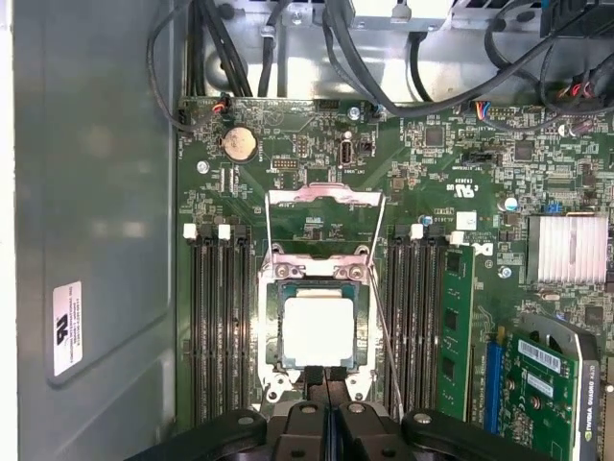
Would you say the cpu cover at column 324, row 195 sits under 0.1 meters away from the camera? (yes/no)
No.

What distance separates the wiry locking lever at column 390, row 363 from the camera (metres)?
About 0.244 meters from the camera.

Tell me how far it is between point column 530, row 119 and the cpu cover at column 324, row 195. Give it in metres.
The distance is about 0.142 meters.

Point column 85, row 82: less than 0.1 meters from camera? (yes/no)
No.

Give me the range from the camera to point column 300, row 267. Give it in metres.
Point column 300, row 267 sits about 0.236 meters away.

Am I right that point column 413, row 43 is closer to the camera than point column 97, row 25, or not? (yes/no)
No.

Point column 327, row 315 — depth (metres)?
Roughly 0.236 meters from the viewpoint.

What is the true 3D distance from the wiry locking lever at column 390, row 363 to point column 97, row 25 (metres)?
That's roughly 0.235 meters.

